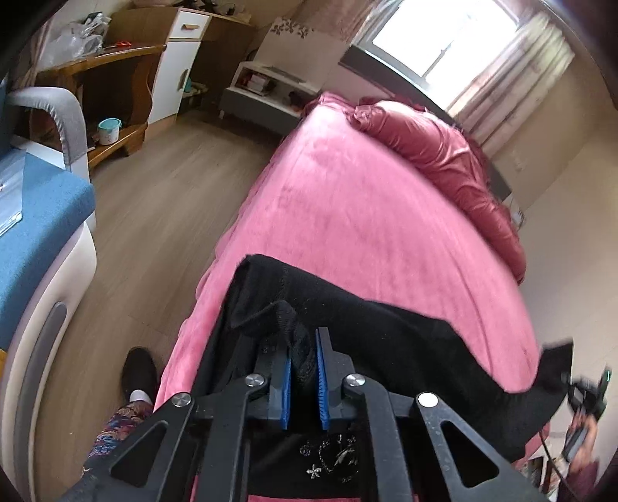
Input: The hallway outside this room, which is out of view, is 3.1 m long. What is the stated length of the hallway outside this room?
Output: The hallway is stated to be 3.1 m long.
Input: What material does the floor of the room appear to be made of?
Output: Wood or wood-effect planks
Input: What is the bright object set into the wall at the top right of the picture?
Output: A window
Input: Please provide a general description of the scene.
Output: The photograph shows a bedroom in which a black garment lies across a large bed with pink covers, in front of a gripper. A bunched-up red cover rests along the far side of the bed beneath a bright, curtained window. Wooden furniture stands in the background, a blue cushioned seat is on the left, and a person is partly visible at the edges of the view.
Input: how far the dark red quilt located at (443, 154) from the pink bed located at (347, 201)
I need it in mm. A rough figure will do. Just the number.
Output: 883
